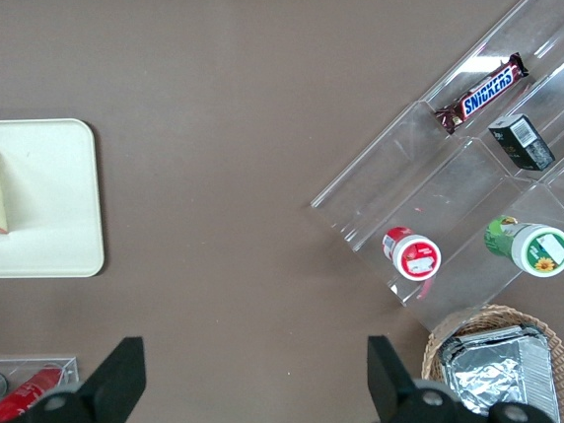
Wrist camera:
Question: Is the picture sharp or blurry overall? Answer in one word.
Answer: Sharp

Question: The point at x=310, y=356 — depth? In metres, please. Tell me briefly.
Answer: Approximately 0.650 m.

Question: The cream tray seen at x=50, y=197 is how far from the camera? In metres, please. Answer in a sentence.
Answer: That's 0.622 m.

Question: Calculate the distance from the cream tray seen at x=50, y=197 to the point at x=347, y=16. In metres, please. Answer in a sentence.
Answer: I get 0.532 m.

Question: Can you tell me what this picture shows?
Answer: It shows a brownish-grey tabletop from above with a pale tray on the left, a clear divided tray holding a Snickers bar, a small dark box and two white-lidded containers on the right, a basket with a shiny silver packet, and dark gripper fingers at the bottom edge.

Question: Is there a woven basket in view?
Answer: Yes, there is a woven basket at the lower right.

